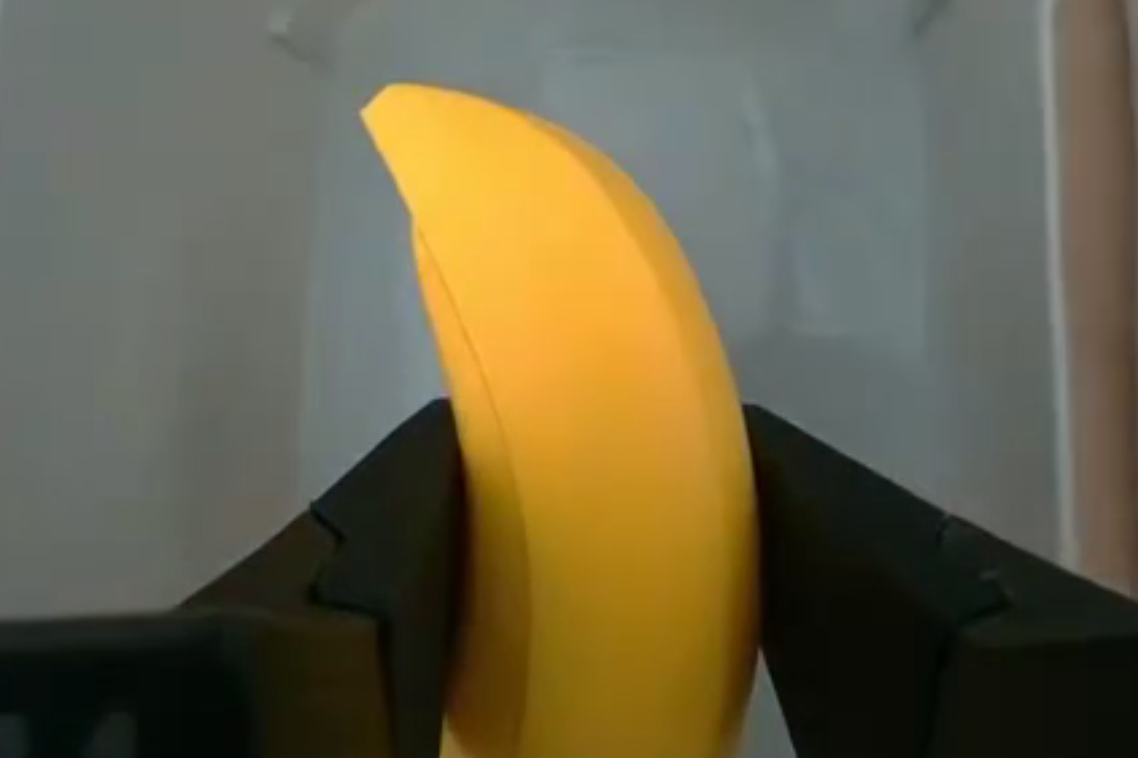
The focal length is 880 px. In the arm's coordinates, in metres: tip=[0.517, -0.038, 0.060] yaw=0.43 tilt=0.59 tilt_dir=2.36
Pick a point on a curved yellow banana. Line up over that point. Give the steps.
Curved yellow banana: pixel (567, 370)
Going straight down, the gripper lands at: (614, 452)
Error right in the picture ≈ -0.001 m
Error up in the picture ≈ 0.007 m
Picture right, in the arm's axes = (cos(yaw), sin(yaw)) = (cos(0.43), sin(0.43)) = (0.909, 0.417)
Picture up, in the arm's axes = (-sin(yaw), cos(yaw)) = (-0.417, 0.909)
Move = error right × picture right + error up × picture up = -0.001 × (0.909, 0.417) + 0.007 × (-0.417, 0.909) = (-0.004, 0.006) m
New position = tip + move = (0.517, -0.038) + (-0.004, 0.006) = (0.513, -0.032) m
Distance to move = √((-0.004)² + 0.006²) = 0.007 m
Already lined up (within 0.02 m)? 0.007 < 0.02, so yes
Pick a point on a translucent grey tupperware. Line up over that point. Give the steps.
Translucent grey tupperware: pixel (149, 211)
Going straight down, the gripper lands at: (614, 452)
Error right in the picture ≈ -0.075 m
Error up in the picture ≈ 0.039 m
Picture right, in the arm's axes = (cos(yaw), sin(yaw)) = (cos(0.43), sin(0.43)) = (0.909, 0.417)
Picture up, in the arm's axes = (-sin(yaw), cos(yaw)) = (-0.417, 0.909)
Move = error right × picture right + error up × picture up = -0.075 × (0.909, 0.417) + 0.039 × (-0.417, 0.909) = (-0.084, 0.004) m
New position = tip + move = (0.517, -0.038) + (-0.084, 0.004) = (0.433, -0.034) m
Distance to move = √((-0.084)² + 0.004²) = 0.084 m
Already lined up (within 0.02 m)? 0.084 ≥ 0.02, so no
